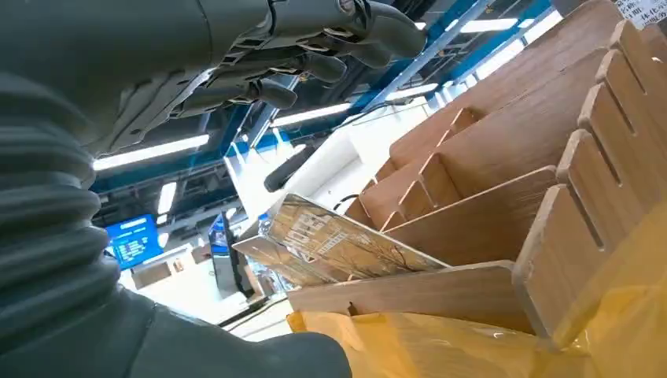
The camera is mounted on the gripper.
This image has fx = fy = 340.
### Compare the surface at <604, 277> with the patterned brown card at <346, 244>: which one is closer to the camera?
The surface at <604, 277> is closer.

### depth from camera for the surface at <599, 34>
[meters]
Looks like 0.166 m.

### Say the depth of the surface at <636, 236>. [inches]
Roughly 3.8 in from the viewpoint.

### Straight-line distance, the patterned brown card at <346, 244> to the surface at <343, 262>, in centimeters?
2.2 cm or so.

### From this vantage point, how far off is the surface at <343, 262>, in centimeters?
14.1 cm, roughly.

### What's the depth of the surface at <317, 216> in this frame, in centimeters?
11.0 cm.

